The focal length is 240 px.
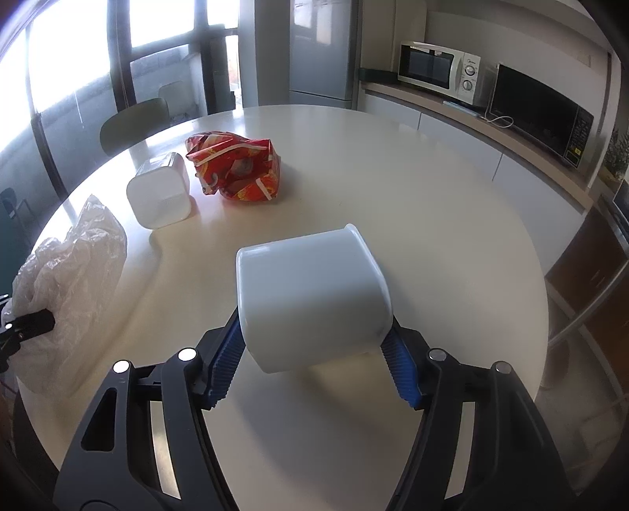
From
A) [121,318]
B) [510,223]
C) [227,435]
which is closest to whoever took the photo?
[227,435]

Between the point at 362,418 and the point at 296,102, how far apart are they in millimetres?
1574

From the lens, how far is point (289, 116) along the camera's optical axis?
0.465 metres

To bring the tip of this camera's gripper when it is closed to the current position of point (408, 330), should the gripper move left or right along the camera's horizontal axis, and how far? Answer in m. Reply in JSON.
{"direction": "right", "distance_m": 0.037}

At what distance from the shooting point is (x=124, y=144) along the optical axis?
1006 millimetres

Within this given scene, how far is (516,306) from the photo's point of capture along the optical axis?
0.479 ft

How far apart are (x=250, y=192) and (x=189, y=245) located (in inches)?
2.82

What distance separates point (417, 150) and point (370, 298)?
351 mm

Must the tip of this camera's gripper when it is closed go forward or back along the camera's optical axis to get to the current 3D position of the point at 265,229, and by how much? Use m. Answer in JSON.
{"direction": "forward", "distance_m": 0.075}

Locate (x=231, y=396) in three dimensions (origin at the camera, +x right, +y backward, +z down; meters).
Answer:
(-0.045, -0.110, 0.081)

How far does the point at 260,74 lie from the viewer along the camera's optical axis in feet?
4.185

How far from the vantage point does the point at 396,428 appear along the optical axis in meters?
0.098

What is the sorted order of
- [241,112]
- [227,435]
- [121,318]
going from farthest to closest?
[241,112], [121,318], [227,435]

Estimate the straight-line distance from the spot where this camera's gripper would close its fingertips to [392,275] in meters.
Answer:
0.072

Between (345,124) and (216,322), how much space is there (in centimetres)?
42.6

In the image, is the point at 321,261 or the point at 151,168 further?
the point at 151,168

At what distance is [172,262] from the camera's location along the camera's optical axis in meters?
0.176

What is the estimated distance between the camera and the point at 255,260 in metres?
0.103

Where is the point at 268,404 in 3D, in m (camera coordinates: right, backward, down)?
(-0.024, -0.109, 0.083)

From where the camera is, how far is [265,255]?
10.4 cm

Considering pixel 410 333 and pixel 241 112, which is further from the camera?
pixel 241 112

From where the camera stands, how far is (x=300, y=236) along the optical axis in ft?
0.654

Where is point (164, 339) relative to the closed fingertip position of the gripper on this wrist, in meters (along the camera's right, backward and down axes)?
(-0.100, 0.000, 0.023)

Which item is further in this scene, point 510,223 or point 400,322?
point 510,223

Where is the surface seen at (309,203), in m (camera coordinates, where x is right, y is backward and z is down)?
(-0.004, -0.232, -0.045)

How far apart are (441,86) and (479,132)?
334 millimetres

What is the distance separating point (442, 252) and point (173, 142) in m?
0.495
